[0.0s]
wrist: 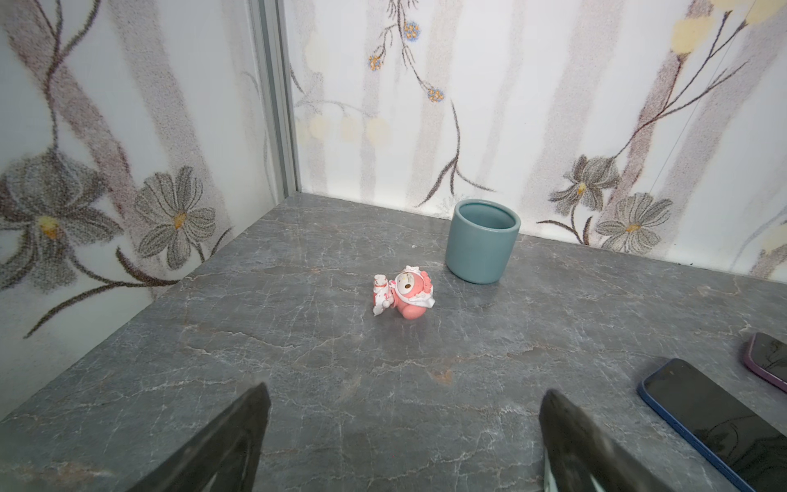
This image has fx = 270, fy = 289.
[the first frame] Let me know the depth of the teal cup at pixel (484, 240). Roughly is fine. 12 inches
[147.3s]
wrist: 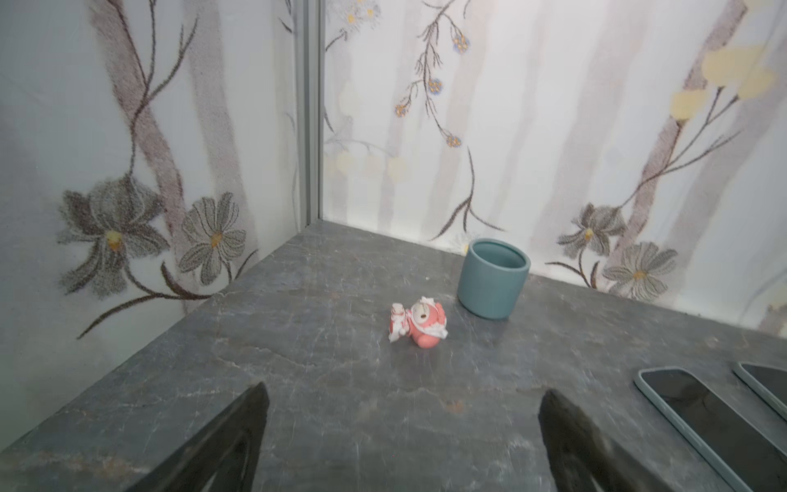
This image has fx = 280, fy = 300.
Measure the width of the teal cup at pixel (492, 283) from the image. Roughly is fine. 3 inches
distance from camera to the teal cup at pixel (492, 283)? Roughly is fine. 13 inches
